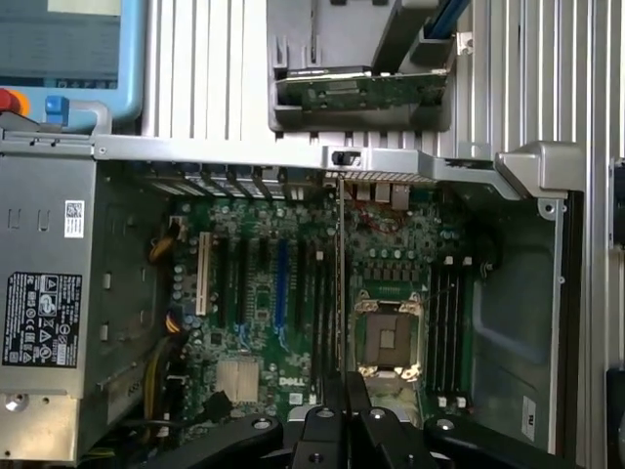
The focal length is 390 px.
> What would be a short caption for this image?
Robot gripper over an open computer
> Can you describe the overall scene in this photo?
An open computer case lies on a ridged metallic surface, showing the circuit board and slots inside. Dark gripper parts reach in from the bottom edge, and a grey holder with a circuit card sits above the case. Part of a screen with a light blue frame is visible at the top left.
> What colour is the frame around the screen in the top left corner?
The frame around the screen is light blue.
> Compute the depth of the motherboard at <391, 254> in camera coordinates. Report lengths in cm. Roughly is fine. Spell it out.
forty-two centimetres
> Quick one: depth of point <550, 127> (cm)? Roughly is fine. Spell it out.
forty-four centimetres
